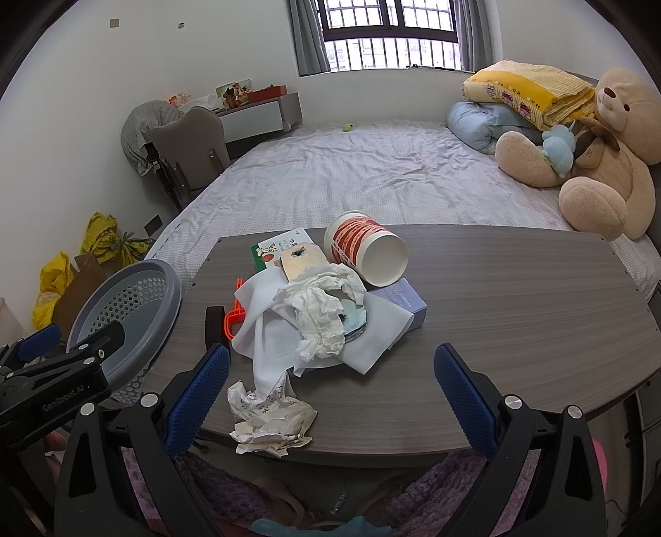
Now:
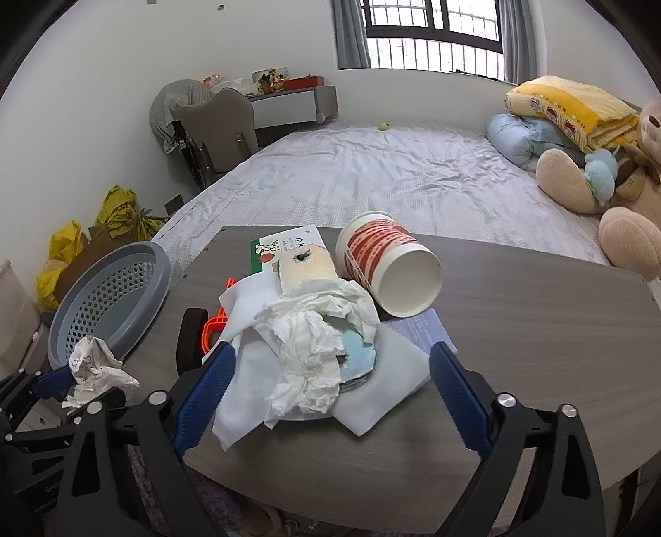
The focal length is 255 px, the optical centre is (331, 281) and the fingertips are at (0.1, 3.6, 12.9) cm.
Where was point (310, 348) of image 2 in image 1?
[321, 310]
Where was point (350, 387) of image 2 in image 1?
[351, 338]
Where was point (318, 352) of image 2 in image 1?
[326, 312]
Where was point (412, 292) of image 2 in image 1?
[386, 267]
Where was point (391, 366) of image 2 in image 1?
[379, 320]
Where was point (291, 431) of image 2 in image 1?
[312, 385]
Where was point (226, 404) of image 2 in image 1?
[259, 366]
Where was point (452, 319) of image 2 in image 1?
[424, 286]
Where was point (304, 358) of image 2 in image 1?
[317, 319]
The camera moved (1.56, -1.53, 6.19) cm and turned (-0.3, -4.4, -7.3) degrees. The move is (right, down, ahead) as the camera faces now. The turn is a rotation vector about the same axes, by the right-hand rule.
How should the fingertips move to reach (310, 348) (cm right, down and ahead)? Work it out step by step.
In image 1: (321, 310)
Lens distortion: small
With the camera's turn undone = (321, 310) rotated by (0.3, 4.4, 7.3) degrees = (337, 308)
Parallax in y = 308 - 348 = -40 px
Pixels from centre = 308 - 281 = 27 px
Depth = (focal length × move down - pixels from centre × move ahead) / parallax = (255 × (-1.53) - 27 × 6.19) / (-40) = (-390.15 - 167.13) / (-40) = -557.28 / (-40) = 13.9 cm
Right of the camera = (x - centre x) × depth / focal length = (310 - 331) × 13.9 / 255 = -1.1 cm
Down from the camera = (y - centre y) × depth / focal length = (348 - 281) × 13.9 / 255 = 3.7 cm
From the fingertips = (right, down, depth) - fingertips = (-1.1, 3.7, 13.9) - (0.1, 3.6, 12.9) = (-1.2, 0.1, 1.0) cm
Is that point where the fingertips would close? maybe
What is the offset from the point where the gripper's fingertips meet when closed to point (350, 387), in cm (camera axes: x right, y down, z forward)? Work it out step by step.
In image 1: (351, 338)
Lens distortion: too large to triangulate
Depth by eye ≈ 14.3 cm
Right of the camera ≈ 1.1 cm
Down from the camera ≈ 6.3 cm
From the fingertips = (right, down, depth) - fingertips = (1.1, 6.3, 14.3) - (0.1, 3.6, 12.9) = (1.0, 2.7, 1.4) cm
Is that point where the fingertips would close? no
